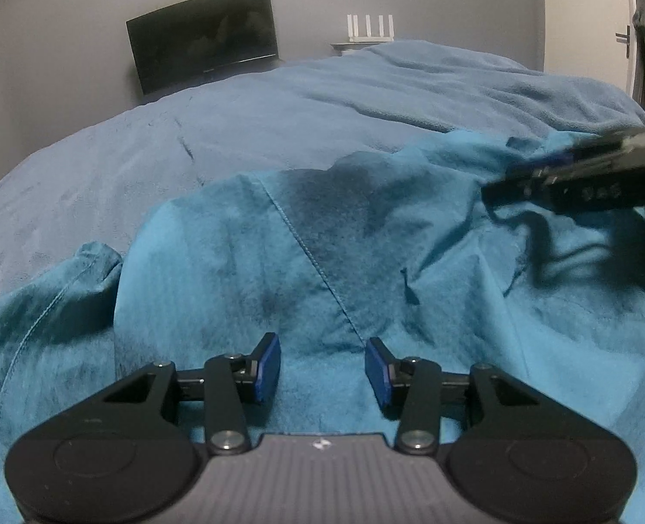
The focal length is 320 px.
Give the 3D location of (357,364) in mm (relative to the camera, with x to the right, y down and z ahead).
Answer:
(16, 47, 142)

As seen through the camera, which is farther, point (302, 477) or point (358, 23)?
point (358, 23)

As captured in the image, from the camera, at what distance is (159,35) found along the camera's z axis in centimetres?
127.1

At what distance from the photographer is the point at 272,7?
57.14 inches

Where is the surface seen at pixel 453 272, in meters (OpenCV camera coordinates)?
(0.065, 0.005, 0.151)

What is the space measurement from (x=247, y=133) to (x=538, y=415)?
47.8 cm

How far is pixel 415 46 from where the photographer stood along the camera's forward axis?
0.85 metres

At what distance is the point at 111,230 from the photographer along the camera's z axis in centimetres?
28.0

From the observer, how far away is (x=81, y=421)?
2.23 inches

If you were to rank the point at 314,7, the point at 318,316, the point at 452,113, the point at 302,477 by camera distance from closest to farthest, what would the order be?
the point at 302,477
the point at 318,316
the point at 452,113
the point at 314,7

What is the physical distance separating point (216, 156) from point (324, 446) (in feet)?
1.29

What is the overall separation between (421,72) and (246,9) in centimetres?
132.4

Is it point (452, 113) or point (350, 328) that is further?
point (452, 113)

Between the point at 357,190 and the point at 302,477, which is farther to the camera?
the point at 357,190

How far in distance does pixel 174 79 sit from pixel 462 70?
1.57 m

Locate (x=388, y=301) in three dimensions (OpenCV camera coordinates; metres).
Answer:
(0.032, 0.019, 0.152)

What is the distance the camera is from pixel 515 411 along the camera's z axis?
65mm

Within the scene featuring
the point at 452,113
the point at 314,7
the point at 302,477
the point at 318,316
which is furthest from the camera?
the point at 314,7

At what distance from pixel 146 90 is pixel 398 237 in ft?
6.44

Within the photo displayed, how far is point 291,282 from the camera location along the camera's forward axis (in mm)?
148

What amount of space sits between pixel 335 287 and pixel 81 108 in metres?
2.38

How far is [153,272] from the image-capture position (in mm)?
136

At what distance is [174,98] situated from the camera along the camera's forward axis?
28.61 inches
